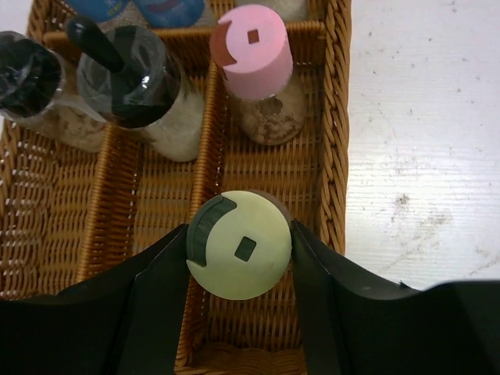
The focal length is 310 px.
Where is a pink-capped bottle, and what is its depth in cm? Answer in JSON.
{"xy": [251, 52], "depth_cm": 17.9}
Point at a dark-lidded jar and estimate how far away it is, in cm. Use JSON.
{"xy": [41, 99], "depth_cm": 21.9}
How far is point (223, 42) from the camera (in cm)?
18.3
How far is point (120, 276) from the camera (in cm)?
8.4
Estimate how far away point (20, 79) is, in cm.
20.5
